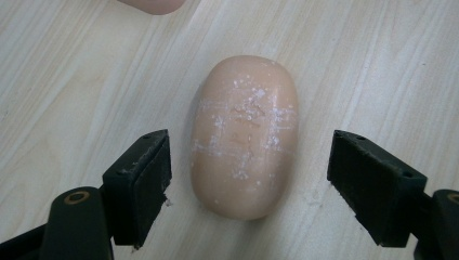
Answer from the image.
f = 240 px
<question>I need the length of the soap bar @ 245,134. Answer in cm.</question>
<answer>8.9 cm</answer>
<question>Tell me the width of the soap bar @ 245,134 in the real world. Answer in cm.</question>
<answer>5.6 cm</answer>
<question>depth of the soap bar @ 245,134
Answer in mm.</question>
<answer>121 mm</answer>
